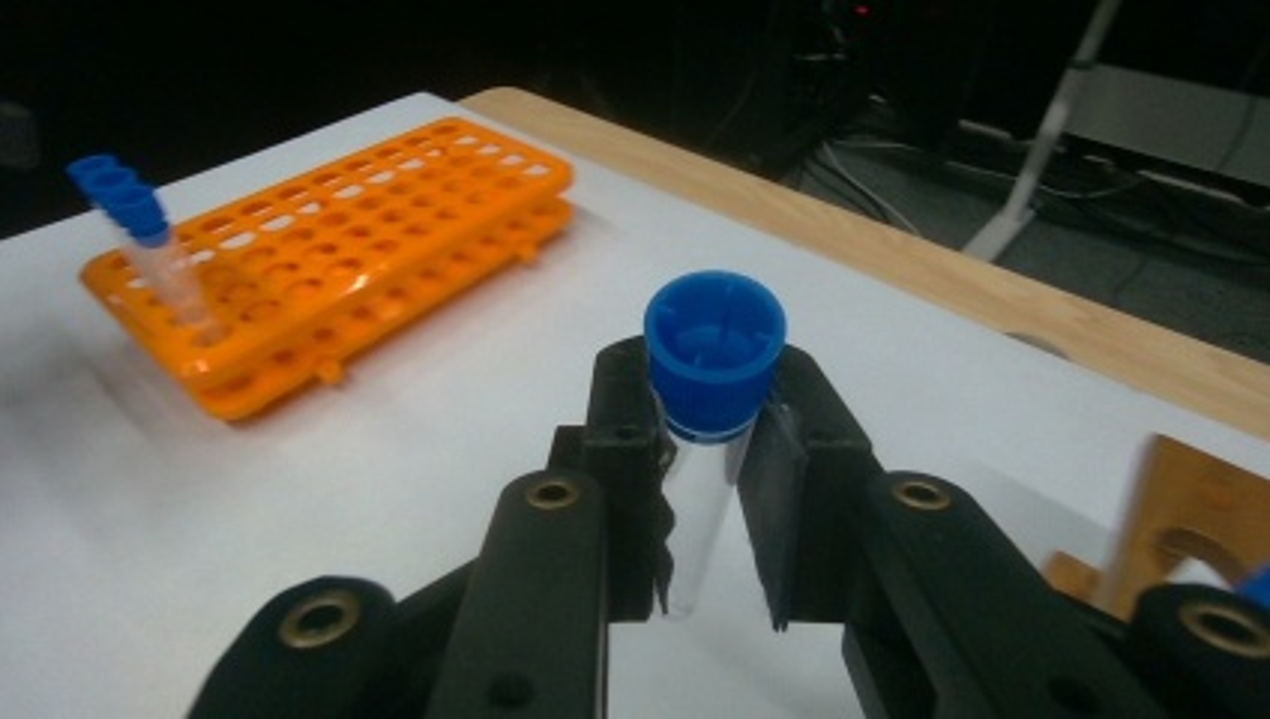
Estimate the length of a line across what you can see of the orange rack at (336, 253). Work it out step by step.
Physical span ≈ 23.6 cm
Edges: (145, 348), (570, 177)
Span in pixels = √((570 − 145)² + (348 − 177)²) = 458 px
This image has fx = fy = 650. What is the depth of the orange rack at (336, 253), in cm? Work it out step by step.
Depth = focal length × physical span / span in pixels = 650 × 23.6 / 458 = 33.5 cm
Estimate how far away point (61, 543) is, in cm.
26.6
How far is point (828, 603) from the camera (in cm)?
8.1
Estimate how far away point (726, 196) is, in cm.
50.6
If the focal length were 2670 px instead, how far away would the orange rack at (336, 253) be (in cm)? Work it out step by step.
Depth = focal length × physical span / span in pixels = 2670 × 23.6 / 458 = 137.6 cm
